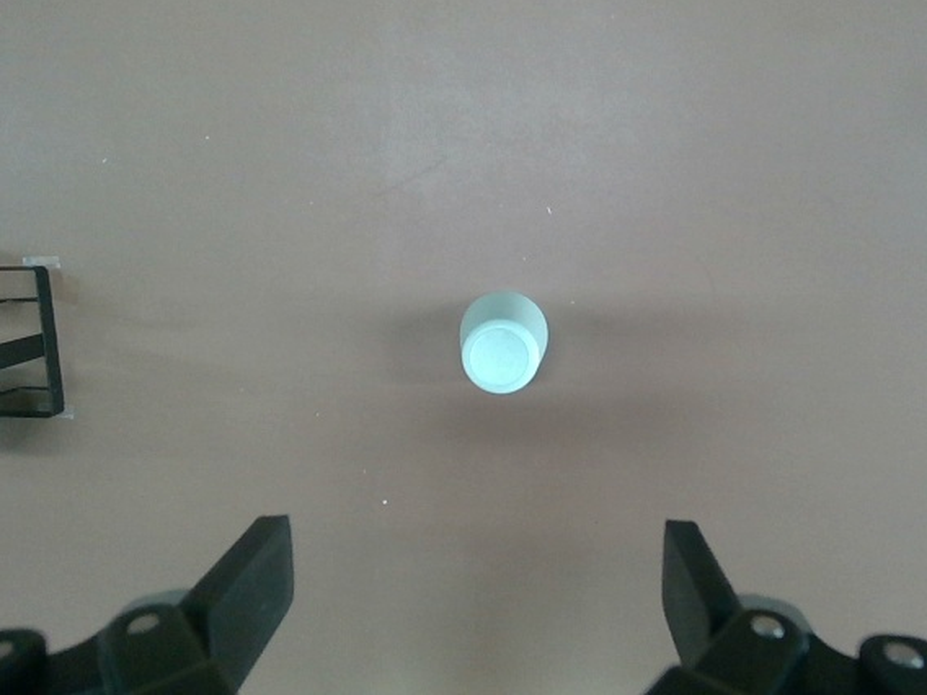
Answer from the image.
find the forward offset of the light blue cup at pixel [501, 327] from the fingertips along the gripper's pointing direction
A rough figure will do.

29 cm

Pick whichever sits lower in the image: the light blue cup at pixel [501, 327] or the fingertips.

the fingertips

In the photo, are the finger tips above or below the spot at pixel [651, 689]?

above

